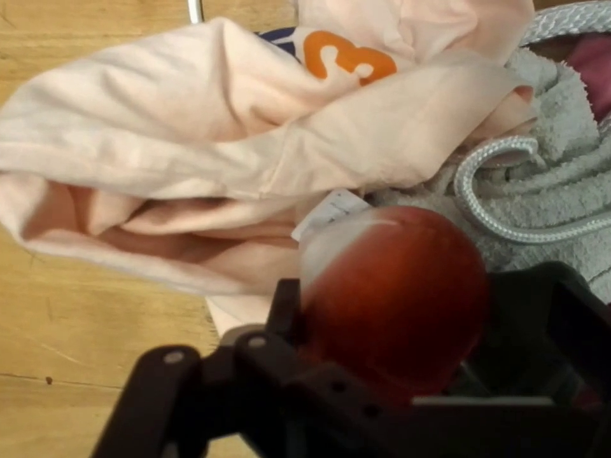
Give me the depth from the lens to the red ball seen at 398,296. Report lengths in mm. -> Around 139 mm.
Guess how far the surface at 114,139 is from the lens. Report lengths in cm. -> Around 13.5 cm.
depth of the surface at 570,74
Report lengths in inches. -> Around 7.7 in.
